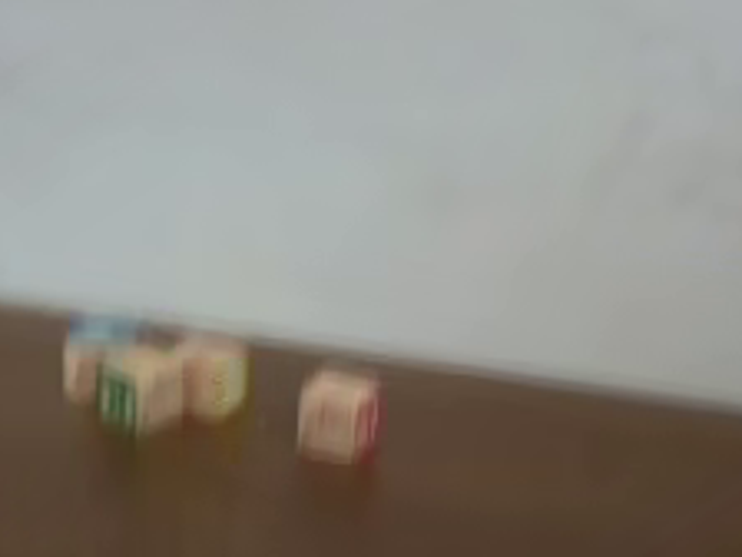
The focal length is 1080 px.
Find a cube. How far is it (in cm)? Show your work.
Position in the image: (339, 396)
Edge pixels: (337, 372), (337, 459)
Size in pixels = 459 − 372 = 87 px
Real size ≈ 4.2 cm
Depth = focal length × real size / size in pixels = 1080 × 4.2 / 87 = 52.1 cm
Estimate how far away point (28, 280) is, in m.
0.675
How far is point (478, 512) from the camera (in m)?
0.499
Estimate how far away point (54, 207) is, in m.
0.650
